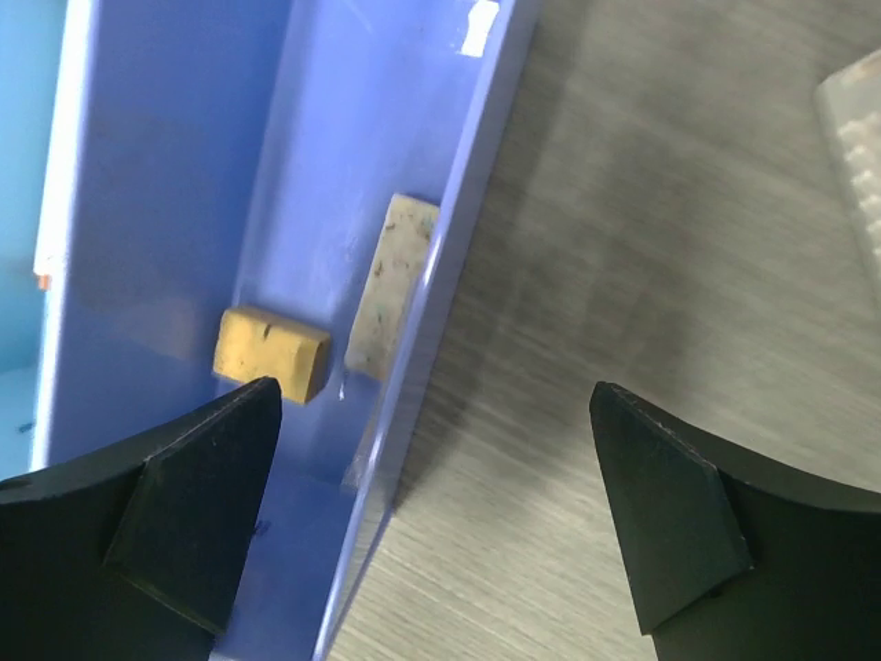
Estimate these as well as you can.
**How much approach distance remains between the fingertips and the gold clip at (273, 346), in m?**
0.018 m

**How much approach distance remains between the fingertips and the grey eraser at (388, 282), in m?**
0.027 m

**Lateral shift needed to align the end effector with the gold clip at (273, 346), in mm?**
48 mm left

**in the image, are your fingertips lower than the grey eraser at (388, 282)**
yes

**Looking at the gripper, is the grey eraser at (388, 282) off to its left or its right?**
left

